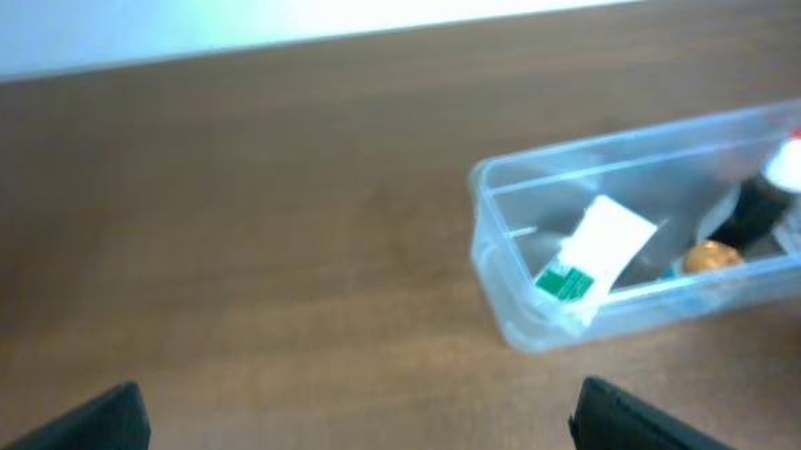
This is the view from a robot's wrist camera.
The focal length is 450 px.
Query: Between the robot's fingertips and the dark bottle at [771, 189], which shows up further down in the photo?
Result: The robot's fingertips.
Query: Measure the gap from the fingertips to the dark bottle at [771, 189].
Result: 40.1 cm.
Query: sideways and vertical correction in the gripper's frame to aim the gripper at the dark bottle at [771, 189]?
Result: 31.1 cm right, then 3.6 cm down.
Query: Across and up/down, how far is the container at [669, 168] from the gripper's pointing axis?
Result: 26.9 cm right, then 3.7 cm down.
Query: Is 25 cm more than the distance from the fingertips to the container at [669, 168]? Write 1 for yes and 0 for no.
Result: 0
